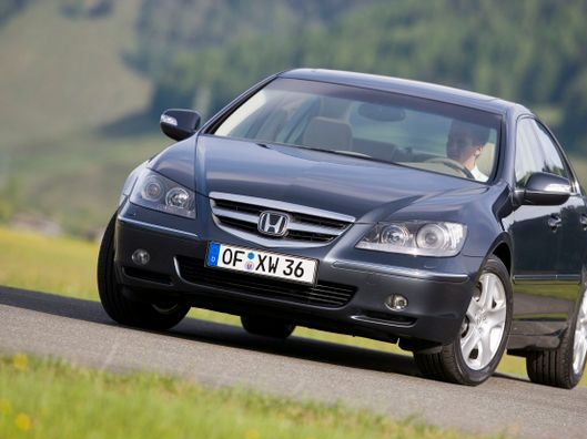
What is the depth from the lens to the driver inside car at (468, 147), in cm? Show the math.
Edges: (474, 123), (474, 179)
Real size across the view ≈ 33.6 cm
Size in pixels = 179 − 123 = 56 px
Focal length ≈ 3040 px
Depth = focal length × real size ÷ size in pixels = 3040 × 33.6 ÷ 56 = 1824.0 cm
